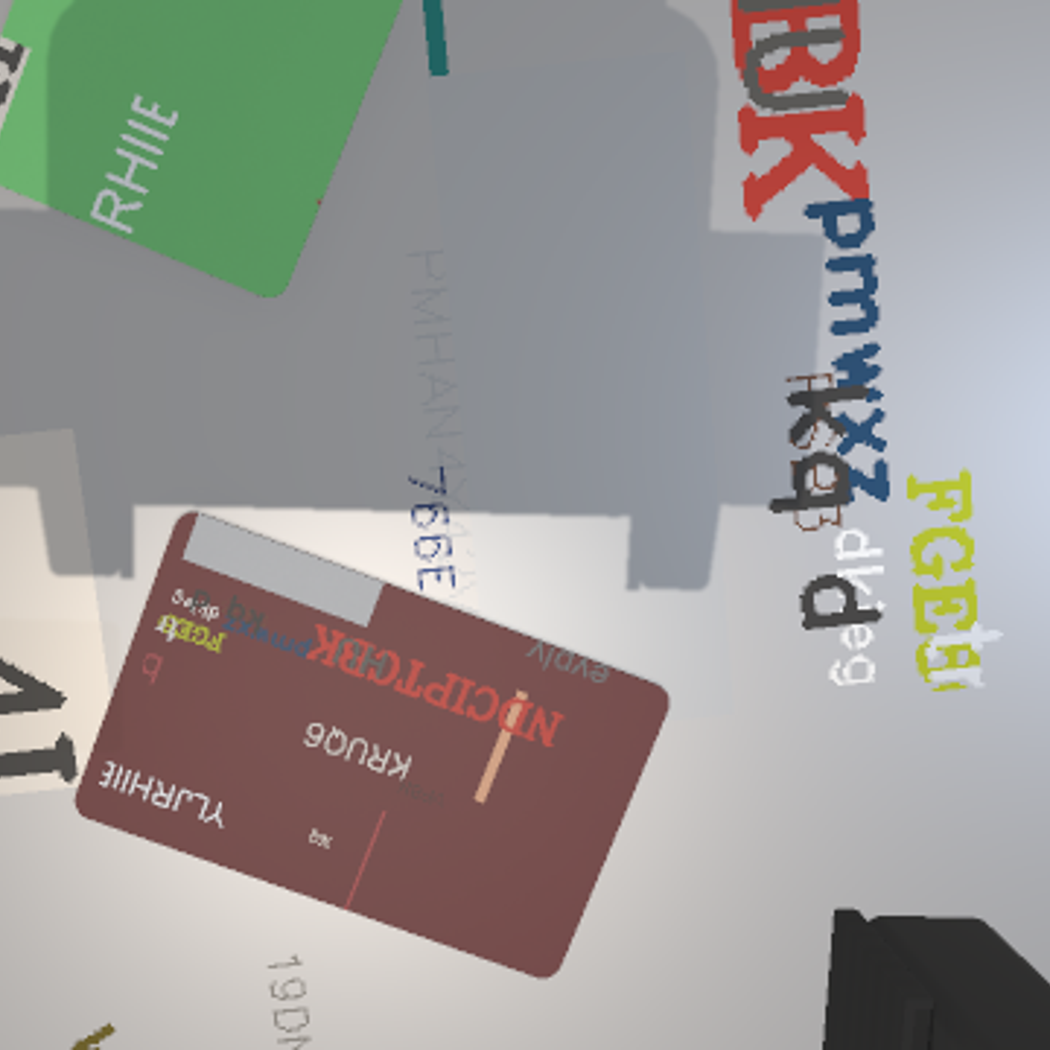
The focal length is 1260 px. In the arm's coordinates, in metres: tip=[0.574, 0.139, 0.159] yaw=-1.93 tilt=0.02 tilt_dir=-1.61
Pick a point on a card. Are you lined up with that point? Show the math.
Card: pixel (368, 748)
Going straight down, the gripper lands at: (372, 690)
Error right in the picture: about -0.001 m
Error up in the picture: about -0.010 m
Picture right, in the arm's axes = (cos(yaw), sin(yaw)) = (cos(-1.93), sin(-1.93)) = (-0.352, -0.936)
Picture up, in the arm's axes = (-sin(yaw), cos(yaw)) = (0.936, -0.352)
Move = error right * picture right + error up * picture up = -0.001 * (-0.352, -0.936) + (-0.010) * (0.936, -0.352) = (-0.009, 0.004) m
Target = tip + move = (0.574, 0.139) + (-0.009, 0.004) = (0.565, 0.143) m
Length of the move = sqrt((-0.009)^2 + 0.004^2) = 0.010 m
Lined up (within 0.02 m)? 0.010 < 0.02, so yes
